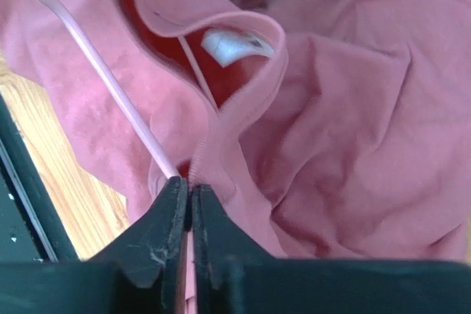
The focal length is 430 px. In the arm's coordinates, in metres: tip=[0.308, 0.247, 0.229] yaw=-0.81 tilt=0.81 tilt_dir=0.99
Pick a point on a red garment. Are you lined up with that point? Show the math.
Red garment: at (339, 151)
Going straight down, the gripper lands at: (252, 141)
Error right in the picture ≈ 0.065 m
Error up in the picture ≈ -0.006 m
Picture right, in the arm's axes = (cos(yaw), sin(yaw)) = (cos(-0.81), sin(-0.81)) = (0.689, -0.724)
Picture up, in the arm's axes = (-sin(yaw), cos(yaw)) = (0.724, 0.689)
Move = error right × picture right + error up × picture up = 0.065 × (0.689, -0.724) + (-0.006) × (0.724, 0.689) = (0.040, -0.051) m
New position = tip + move = (0.308, 0.247) + (0.040, -0.051) = (0.348, 0.196) m
Length of the move = √(0.040² + (-0.051)²) = 0.065 m
Lined up (within 0.02 m)? 0.065 ≥ 0.02, so no
